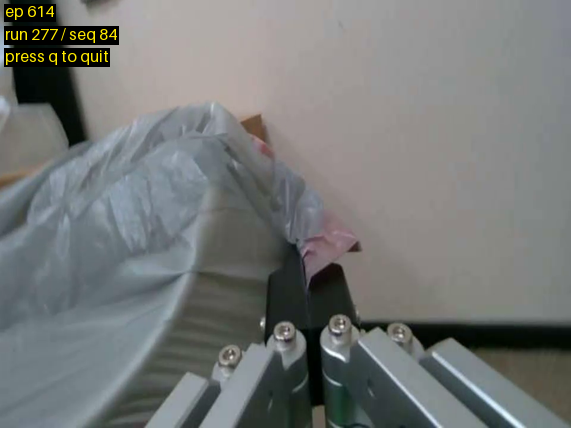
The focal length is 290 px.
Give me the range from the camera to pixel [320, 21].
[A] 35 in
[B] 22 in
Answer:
B
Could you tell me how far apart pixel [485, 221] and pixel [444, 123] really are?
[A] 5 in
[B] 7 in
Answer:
B
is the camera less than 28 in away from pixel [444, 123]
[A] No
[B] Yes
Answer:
B
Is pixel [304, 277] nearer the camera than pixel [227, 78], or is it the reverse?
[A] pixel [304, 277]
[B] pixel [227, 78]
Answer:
A
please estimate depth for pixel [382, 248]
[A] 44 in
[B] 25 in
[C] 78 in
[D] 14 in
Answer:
B
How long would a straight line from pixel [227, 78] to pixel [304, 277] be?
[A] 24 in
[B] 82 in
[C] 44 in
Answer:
A
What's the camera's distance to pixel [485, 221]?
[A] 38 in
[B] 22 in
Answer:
B
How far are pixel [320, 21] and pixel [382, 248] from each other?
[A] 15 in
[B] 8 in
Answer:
A
